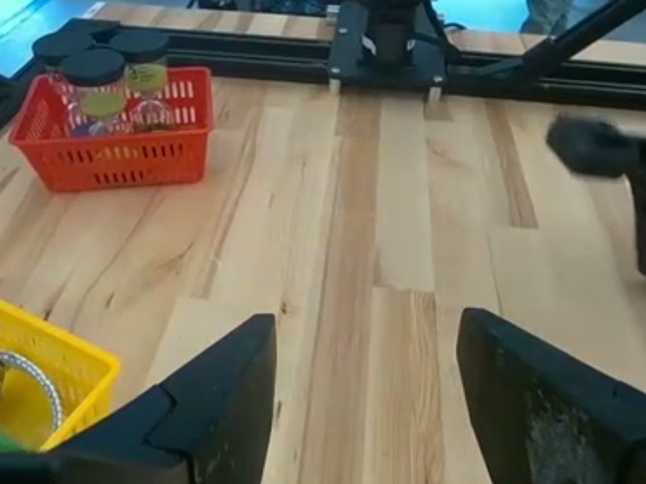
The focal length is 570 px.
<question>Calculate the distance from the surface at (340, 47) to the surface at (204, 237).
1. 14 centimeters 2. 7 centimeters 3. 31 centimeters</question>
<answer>3. 31 centimeters</answer>
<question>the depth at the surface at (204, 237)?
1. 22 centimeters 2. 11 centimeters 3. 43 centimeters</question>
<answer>3. 43 centimeters</answer>
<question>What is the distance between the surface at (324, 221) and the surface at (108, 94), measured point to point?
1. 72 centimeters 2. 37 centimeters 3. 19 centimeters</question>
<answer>3. 19 centimeters</answer>
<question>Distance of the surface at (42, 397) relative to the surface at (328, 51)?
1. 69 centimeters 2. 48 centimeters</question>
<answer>2. 48 centimeters</answer>
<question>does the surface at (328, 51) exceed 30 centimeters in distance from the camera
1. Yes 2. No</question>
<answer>1. Yes</answer>
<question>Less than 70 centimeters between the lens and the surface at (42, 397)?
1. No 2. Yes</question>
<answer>2. Yes</answer>
